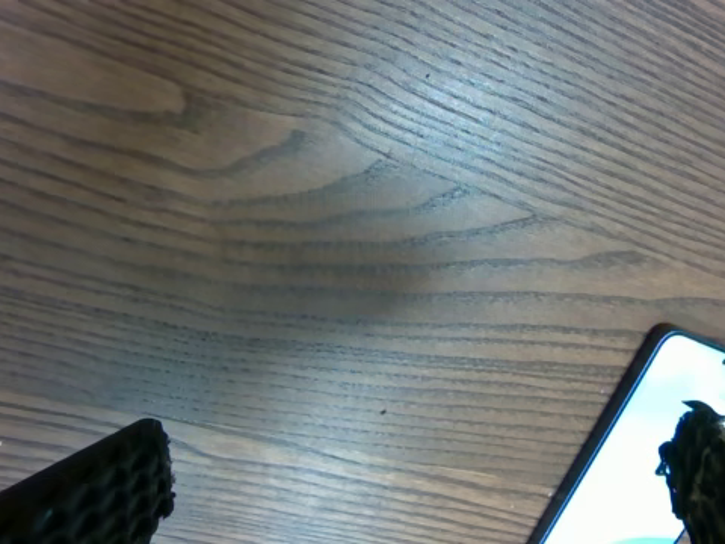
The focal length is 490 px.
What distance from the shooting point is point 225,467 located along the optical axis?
21.0 centimetres

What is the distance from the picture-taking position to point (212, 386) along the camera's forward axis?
0.654ft

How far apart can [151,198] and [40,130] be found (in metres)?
0.039

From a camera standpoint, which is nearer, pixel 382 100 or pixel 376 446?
pixel 382 100

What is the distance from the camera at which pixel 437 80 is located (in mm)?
173

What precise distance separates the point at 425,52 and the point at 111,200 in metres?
0.120

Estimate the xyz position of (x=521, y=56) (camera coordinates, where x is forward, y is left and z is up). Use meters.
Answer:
(0.173, -0.058, 0.078)

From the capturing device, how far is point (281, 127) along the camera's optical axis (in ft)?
0.570

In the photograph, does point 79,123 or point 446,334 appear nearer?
point 79,123

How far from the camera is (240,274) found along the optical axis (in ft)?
0.615

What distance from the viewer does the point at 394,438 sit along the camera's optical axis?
0.214 m

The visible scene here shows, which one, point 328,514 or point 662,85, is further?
point 328,514

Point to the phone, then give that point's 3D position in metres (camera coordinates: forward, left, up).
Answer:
[644, 451], at (0.220, -0.134, -0.085)

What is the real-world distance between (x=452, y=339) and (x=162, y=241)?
117 millimetres

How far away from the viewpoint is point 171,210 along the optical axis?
17.9 centimetres

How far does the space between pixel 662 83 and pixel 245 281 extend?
177 mm

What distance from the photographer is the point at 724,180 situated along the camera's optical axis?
0.192m

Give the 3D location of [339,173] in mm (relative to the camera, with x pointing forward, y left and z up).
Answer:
(180, 8, 36)
